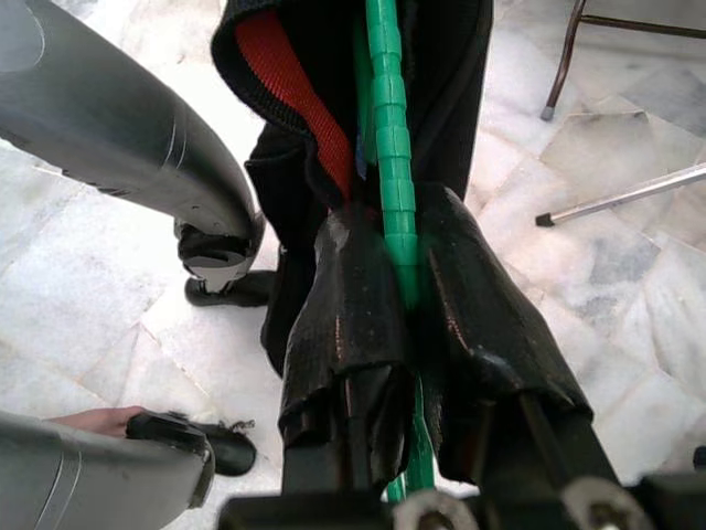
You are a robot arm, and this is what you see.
Q1. Which object lies further away from the lens, point column 195, row 327 or point column 671, row 204?
A: point column 195, row 327
B: point column 671, row 204
A1. B

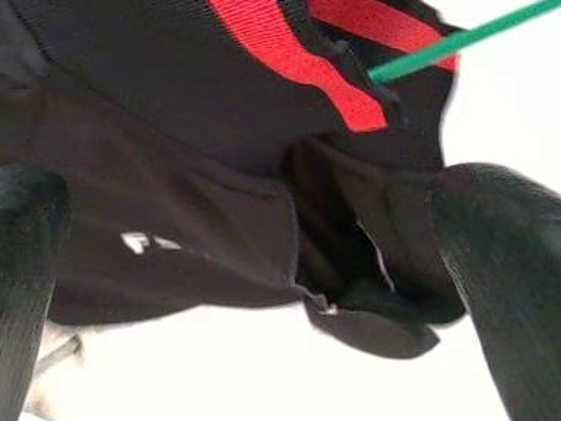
Q2. Which object lies further away from the lens, point column 140, row 420 or point column 34, row 285?
A: point column 34, row 285
B: point column 140, row 420
A2. B

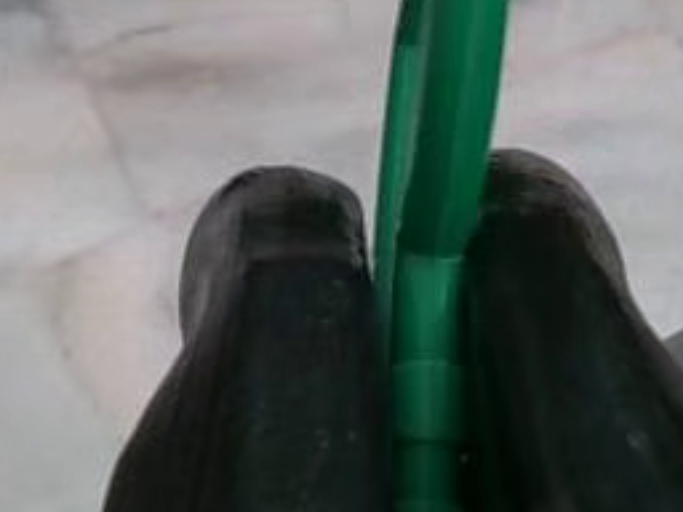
Q3. Which object lies further away from the lens, point column 278, row 49 or point column 33, row 374?
A: point column 33, row 374
B: point column 278, row 49
A3. B

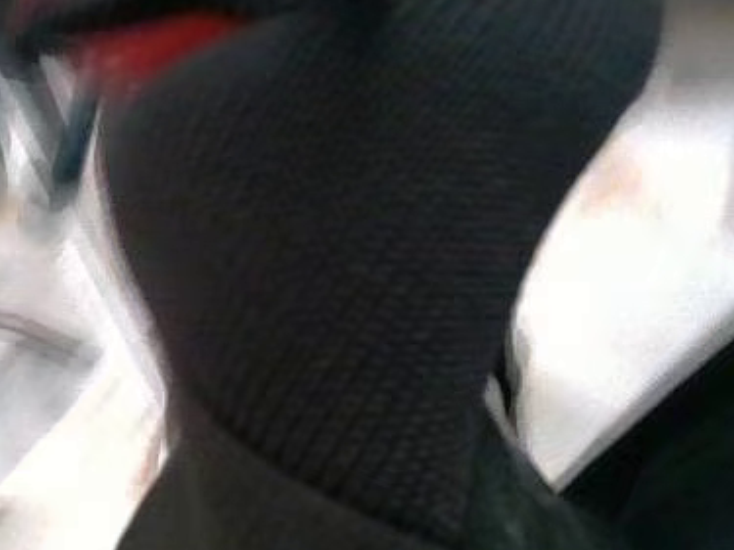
Q4. Which object lies further away from the lens, point column 53, row 505 or point column 22, row 325?
A: point column 53, row 505
B: point column 22, row 325
A4. B

